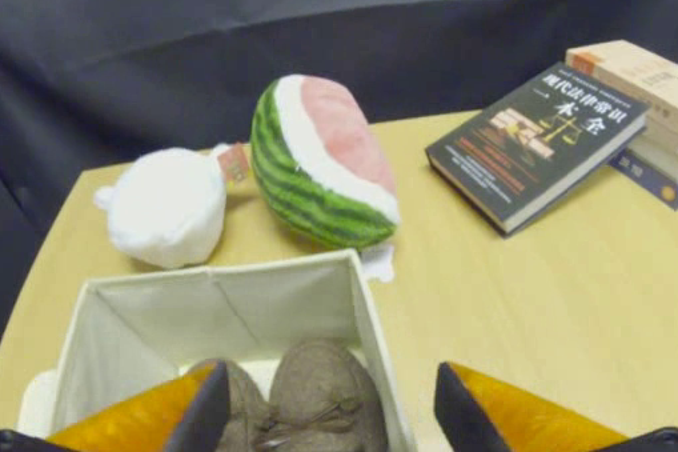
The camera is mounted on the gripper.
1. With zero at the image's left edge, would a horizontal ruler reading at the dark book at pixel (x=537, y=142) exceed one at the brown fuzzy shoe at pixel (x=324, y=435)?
yes
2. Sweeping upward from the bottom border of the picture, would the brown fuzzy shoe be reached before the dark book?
yes
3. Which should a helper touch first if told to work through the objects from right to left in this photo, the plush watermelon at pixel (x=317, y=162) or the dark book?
the dark book
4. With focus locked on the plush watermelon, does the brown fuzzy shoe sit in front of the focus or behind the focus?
in front of the focus
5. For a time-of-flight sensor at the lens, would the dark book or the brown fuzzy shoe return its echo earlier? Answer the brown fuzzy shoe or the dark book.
the brown fuzzy shoe
